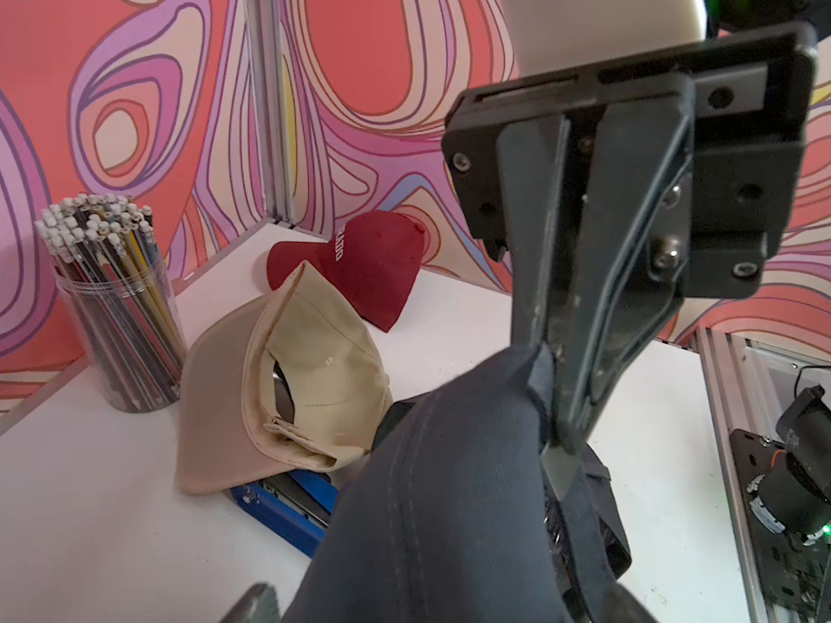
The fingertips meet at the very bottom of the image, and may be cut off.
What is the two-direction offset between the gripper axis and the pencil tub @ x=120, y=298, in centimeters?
26.9 to the left and 6.0 down

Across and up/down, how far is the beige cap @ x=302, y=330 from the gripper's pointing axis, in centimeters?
13.5 to the left and 11.9 down

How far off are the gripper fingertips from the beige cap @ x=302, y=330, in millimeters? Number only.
421

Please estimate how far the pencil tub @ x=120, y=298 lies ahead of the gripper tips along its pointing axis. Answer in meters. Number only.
0.315

